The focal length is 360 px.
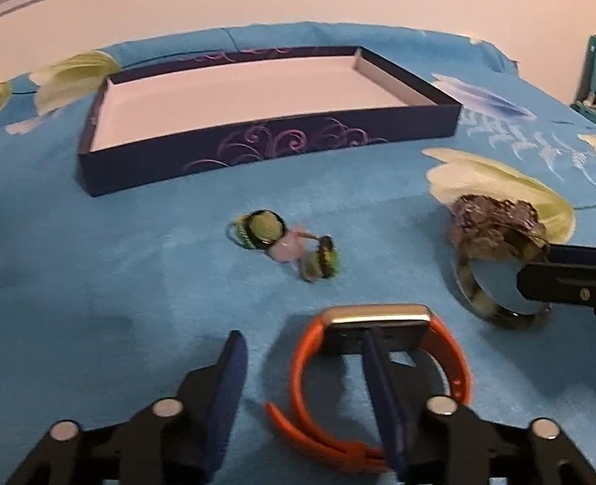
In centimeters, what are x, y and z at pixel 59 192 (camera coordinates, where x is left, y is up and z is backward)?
(16.6, 3.5, -20.8)

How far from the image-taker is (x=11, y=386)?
110 millimetres

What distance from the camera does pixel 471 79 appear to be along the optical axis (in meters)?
0.437

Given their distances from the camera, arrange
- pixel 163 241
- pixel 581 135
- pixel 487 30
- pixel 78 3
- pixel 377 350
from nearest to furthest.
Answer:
pixel 377 350 → pixel 163 241 → pixel 78 3 → pixel 581 135 → pixel 487 30

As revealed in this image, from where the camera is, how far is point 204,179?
221mm

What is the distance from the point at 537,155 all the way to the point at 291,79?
263 millimetres

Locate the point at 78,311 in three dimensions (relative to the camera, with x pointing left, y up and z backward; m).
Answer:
(0.103, -0.032, -0.143)

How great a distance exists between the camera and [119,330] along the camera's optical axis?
13.9 centimetres

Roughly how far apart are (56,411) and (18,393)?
0.079 feet

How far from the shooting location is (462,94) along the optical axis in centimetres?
37.9

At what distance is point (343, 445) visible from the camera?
102 millimetres

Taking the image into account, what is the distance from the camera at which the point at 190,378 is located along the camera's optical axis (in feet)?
0.287

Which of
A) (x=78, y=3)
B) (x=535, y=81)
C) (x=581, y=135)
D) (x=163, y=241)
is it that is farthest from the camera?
(x=535, y=81)

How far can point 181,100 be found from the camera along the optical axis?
0.312 meters

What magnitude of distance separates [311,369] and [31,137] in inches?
13.46

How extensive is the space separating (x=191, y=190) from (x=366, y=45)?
398mm

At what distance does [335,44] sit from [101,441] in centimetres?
51.5

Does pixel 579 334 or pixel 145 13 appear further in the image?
pixel 145 13

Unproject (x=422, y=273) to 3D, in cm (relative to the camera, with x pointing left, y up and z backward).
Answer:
(-6.2, -1.5, -17.2)

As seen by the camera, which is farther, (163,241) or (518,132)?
(518,132)

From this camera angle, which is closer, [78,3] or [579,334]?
[579,334]

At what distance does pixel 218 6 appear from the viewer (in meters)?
0.384

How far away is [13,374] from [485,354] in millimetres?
212
